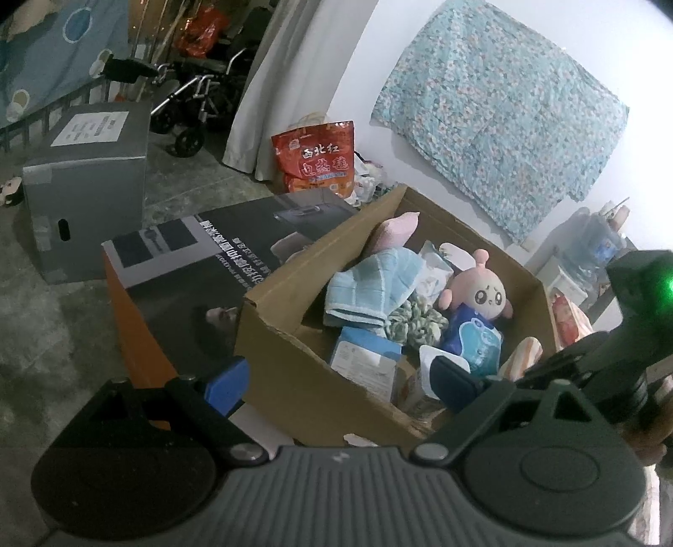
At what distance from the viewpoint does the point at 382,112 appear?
1.656 metres

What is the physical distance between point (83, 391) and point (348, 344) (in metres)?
0.669

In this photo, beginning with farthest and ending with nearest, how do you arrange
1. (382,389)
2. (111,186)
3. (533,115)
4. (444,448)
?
(533,115), (111,186), (382,389), (444,448)

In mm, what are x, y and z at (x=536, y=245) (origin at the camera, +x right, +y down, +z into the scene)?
(1192, -242, 1604)

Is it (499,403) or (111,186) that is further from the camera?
(111,186)

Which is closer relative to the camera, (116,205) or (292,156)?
(116,205)

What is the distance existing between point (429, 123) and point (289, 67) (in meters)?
0.864

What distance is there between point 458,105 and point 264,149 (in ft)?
3.556

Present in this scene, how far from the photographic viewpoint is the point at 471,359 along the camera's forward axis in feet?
1.088

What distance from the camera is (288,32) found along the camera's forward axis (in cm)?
103.5

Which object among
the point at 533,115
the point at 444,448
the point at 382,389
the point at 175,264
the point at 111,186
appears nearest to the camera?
the point at 444,448

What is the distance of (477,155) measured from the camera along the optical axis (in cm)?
153.1

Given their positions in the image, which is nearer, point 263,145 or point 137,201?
point 137,201

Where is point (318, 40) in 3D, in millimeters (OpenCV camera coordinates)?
(-90, -1057, 1039)

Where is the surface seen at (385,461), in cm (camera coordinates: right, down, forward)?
(1.0, 3.6, 5.7)

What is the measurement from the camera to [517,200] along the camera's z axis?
1.537 metres

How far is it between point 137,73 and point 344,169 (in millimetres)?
1210

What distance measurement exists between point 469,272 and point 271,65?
1299mm

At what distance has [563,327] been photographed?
1.965ft

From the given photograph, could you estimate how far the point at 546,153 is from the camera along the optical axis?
133.3 cm

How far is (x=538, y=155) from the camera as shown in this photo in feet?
4.464

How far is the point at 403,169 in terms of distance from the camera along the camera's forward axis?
1.776 m

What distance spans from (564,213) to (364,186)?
3.928ft
